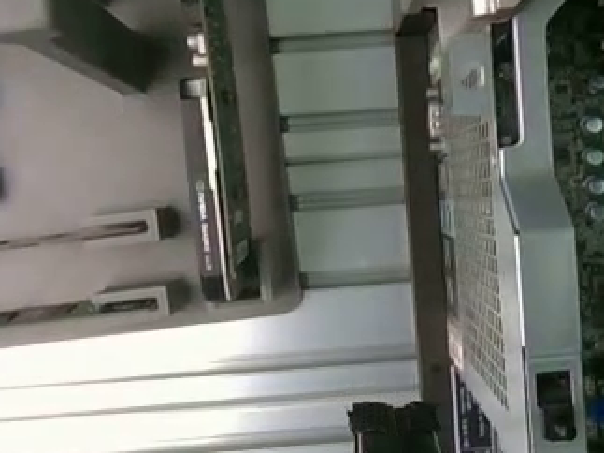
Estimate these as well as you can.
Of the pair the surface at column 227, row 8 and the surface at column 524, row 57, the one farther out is the surface at column 227, row 8.
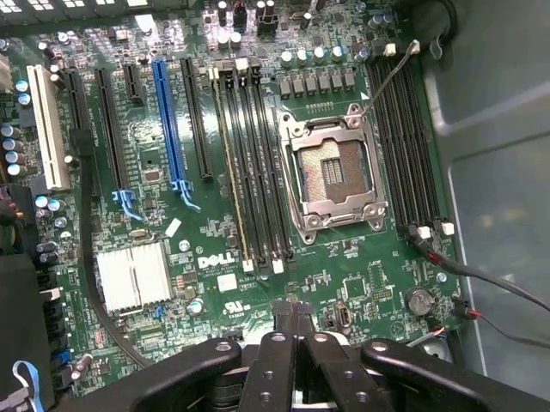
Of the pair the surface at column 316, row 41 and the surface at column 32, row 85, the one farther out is the surface at column 316, row 41.
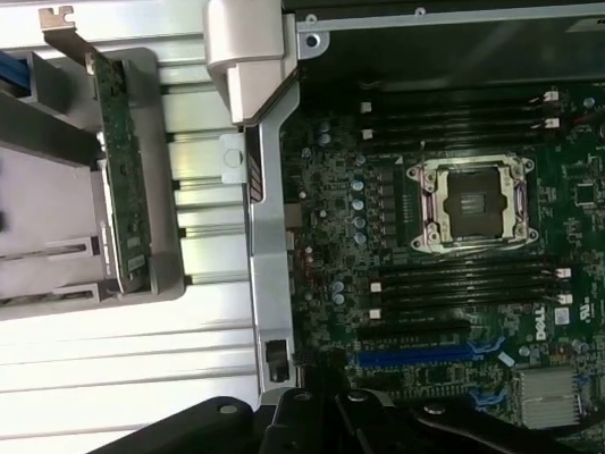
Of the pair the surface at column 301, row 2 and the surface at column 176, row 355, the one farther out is the surface at column 176, row 355.
